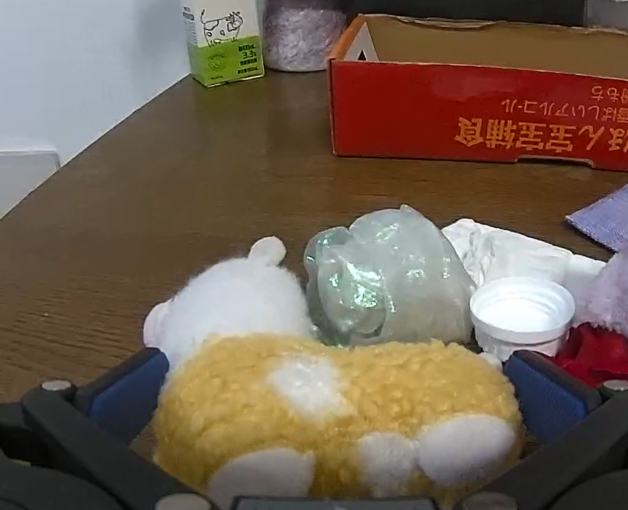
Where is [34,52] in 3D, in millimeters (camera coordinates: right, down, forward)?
(-489, -342, 763)

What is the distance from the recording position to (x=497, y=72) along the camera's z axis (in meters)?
0.311

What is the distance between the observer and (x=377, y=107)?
344mm

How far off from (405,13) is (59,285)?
45.2 cm

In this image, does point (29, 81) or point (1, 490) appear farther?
point (29, 81)

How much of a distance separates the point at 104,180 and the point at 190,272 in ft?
0.514

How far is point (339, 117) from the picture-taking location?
0.354 m

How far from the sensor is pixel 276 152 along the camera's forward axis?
1.278ft

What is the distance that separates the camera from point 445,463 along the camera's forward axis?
4.30 inches

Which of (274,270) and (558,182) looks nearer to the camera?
(274,270)

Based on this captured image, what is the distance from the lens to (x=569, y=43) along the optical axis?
48.2cm

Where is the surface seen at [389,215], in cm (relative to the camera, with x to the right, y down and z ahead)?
(2.8, -1.5, 19.6)

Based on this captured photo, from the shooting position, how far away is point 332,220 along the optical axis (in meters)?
0.301

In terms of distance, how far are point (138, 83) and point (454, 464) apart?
31.00 inches

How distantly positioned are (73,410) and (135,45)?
765 mm

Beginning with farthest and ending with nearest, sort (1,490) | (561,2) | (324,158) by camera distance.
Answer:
(561,2) → (324,158) → (1,490)

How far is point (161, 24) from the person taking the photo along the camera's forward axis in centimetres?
70.1

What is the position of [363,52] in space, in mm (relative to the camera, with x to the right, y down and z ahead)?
(45, -187, 460)

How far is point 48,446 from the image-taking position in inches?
3.25

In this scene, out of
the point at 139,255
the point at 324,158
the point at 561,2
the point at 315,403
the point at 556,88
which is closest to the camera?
the point at 315,403

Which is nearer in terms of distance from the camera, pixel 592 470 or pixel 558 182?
pixel 592 470

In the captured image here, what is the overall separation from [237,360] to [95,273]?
0.178 meters
